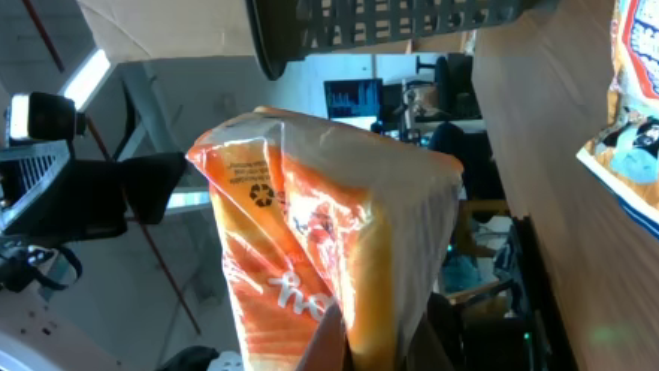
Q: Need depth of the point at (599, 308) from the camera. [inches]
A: 14.4in, roughly.
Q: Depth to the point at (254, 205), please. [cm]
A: Roughly 11.9cm from the viewpoint.
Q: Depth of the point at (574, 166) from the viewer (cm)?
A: Its depth is about 40.5cm.
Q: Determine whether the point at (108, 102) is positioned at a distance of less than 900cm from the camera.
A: yes
